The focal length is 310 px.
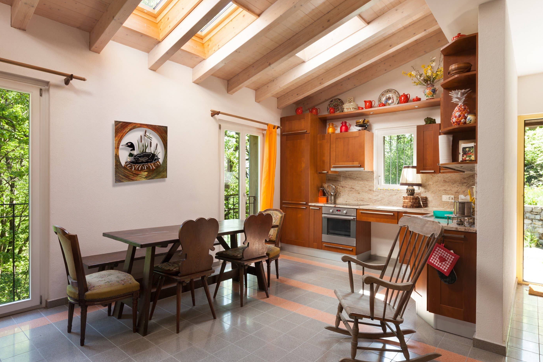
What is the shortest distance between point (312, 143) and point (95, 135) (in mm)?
3387

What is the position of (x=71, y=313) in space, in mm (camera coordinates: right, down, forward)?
(-1644, 1087, 2608)

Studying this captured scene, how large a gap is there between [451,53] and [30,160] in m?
4.13

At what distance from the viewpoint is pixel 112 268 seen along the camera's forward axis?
3161 mm

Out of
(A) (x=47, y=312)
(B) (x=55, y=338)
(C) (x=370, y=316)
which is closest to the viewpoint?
(C) (x=370, y=316)

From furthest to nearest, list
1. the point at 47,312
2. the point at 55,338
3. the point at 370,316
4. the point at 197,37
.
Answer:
the point at 197,37, the point at 47,312, the point at 55,338, the point at 370,316

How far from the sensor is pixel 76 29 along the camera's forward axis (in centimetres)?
331

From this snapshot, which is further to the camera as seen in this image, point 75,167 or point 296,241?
point 296,241

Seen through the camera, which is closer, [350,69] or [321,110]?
[350,69]

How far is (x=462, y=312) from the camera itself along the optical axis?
8.30 ft

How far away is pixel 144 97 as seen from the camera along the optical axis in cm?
389

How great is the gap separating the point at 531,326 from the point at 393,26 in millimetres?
3494

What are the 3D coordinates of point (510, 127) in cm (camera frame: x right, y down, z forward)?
(219, -49, 281)

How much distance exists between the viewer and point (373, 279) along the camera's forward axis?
77.3 inches

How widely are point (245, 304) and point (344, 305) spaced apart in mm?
1372

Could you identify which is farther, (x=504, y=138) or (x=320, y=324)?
(x=320, y=324)

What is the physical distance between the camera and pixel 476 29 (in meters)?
2.85

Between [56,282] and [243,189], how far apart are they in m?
2.84

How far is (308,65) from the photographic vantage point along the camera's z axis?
473 centimetres

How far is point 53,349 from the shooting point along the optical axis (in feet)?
7.78

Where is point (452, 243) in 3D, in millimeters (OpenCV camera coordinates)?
(1526, 525, 2589)

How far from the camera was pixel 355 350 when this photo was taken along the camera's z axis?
204 centimetres

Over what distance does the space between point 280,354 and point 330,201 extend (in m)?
3.61
